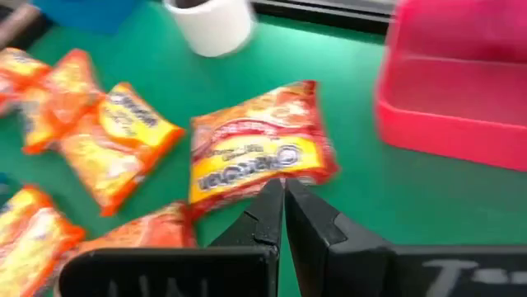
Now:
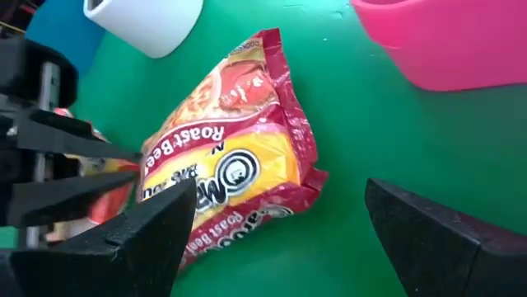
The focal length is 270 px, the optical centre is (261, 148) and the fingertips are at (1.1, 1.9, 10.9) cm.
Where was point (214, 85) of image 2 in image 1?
[272, 100]
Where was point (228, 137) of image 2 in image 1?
[281, 134]
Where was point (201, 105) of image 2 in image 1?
[261, 109]
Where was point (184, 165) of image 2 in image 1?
[250, 142]
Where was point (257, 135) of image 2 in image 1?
[302, 139]
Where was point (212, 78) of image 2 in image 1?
[271, 96]
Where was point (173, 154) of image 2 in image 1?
[239, 134]
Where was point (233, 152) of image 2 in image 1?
[287, 144]
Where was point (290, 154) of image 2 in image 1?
[321, 154]
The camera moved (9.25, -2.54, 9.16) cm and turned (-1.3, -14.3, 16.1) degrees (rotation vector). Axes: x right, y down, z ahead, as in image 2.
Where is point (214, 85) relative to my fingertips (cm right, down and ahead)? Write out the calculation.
Match in image 1: (272, 100)
Lens distortion: small
With the camera's turn undone = (272, 100) rotated by (1.3, 14.3, -16.1) degrees = (325, 81)
Disparity in x = 325 − 214 = 111 px
Pixels from centre = 325 − 261 = 64 px
Depth = (focal length × move right − pixels from centre × move ahead) / disparity = (270 × 9.25 − 64 × 9.16) / 111 = (2497.5 − 586.24) / 111 = 1911.26 / 111 = 17.2 cm
Right of the camera = (x − centre x) × depth / focal length = (214 − 261) × 17.2 / 270 = -3.0 cm
Down from the camera = (y − centre y) × depth / focal length = (85 − 148) × 17.2 / 270 = -4.0 cm
From the fingertips = (right, down, depth) − fingertips = (-3.0, -4.0, 17.2) − (1.1, 1.9, 10.9) = (-4.1, -5.9, 6.3) cm
Between the fingers? no
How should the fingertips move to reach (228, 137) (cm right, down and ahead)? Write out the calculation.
Match in image 1: (281, 134)
Lens distortion: small
With the camera's turn undone = (281, 134) rotated by (1.3, 14.3, -16.1) degrees = (345, 112)
Disparity in x = 345 − 228 = 117 px
Pixels from centre = 345 − 261 = 84 px
Depth = (focal length × move right − pixels from centre × move ahead) / disparity = (270 × 9.25 − 84 × 9.16) / 117 = (2497.5 − 769.44) / 117 = 1728.06 / 117 = 14.8 cm
Right of the camera = (x − centre x) × depth / focal length = (228 − 261) × 14.8 / 270 = -1.8 cm
Down from the camera = (y − centre y) × depth / focal length = (137 − 148) × 14.8 / 270 = -0.6 cm
From the fingertips = (right, down, depth) − fingertips = (-1.8, -0.6, 14.8) − (1.1, 1.9, 10.9) = (-2.9, -2.5, 3.9) cm
Between the fingers? no
